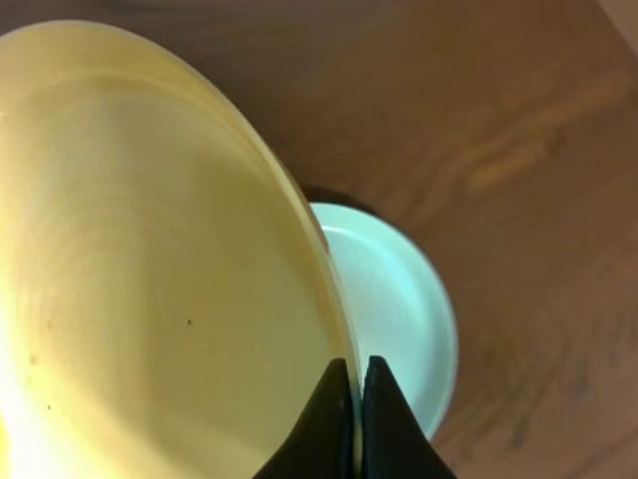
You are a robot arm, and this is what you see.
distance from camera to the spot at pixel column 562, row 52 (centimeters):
40.3
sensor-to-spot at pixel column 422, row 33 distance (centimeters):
37.9
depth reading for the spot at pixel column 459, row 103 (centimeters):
37.0
